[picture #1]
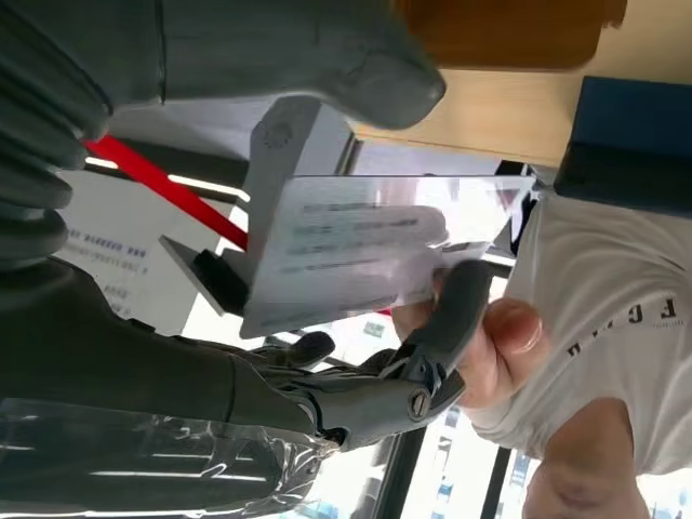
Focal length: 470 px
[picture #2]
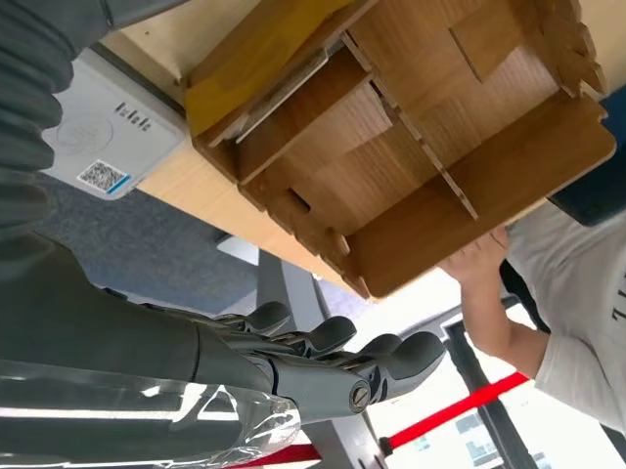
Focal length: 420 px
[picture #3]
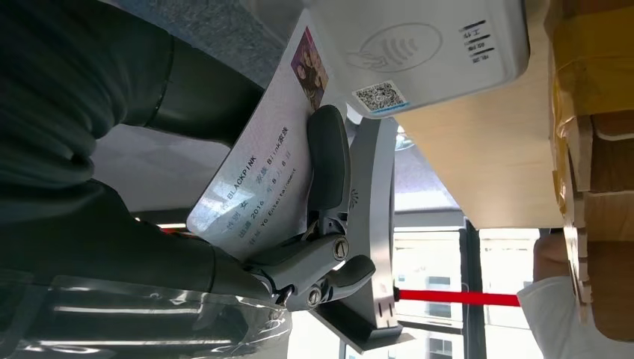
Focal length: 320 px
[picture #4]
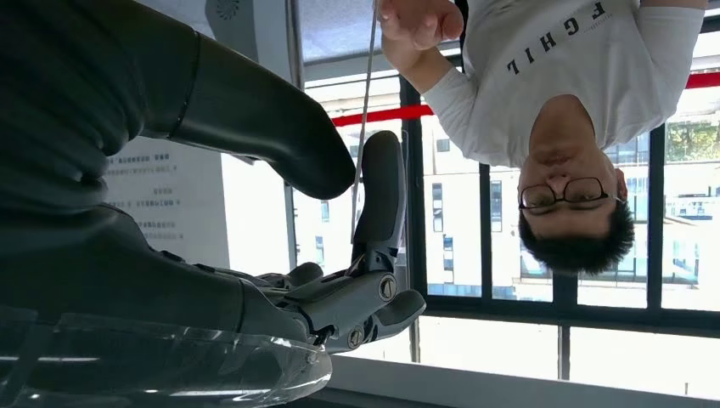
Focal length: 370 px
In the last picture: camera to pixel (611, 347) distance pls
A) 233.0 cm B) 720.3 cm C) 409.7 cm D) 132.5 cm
A

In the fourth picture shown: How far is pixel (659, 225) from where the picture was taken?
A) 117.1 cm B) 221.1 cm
B

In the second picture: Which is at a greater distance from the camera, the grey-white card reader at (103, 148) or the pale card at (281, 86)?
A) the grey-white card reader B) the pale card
A

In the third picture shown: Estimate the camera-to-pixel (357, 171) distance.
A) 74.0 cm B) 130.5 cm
B

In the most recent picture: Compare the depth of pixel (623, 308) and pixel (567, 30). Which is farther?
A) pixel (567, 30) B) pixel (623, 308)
B

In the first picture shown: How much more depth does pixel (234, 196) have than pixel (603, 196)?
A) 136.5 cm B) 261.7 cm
B

